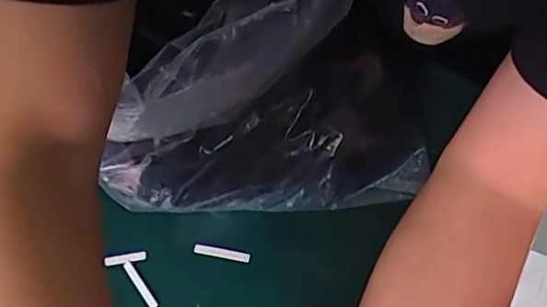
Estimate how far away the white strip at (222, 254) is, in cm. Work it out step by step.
Endpoints: (193, 247), (250, 258)
True size ≈ 4.4 cm
Apparent size = √((250 - 193)² + (258 - 247)²) = 58 px
Focal length ≈ 570 px
Depth = focal length × true size / apparent size = 570 × 4.4 / 58 = 43.2 cm
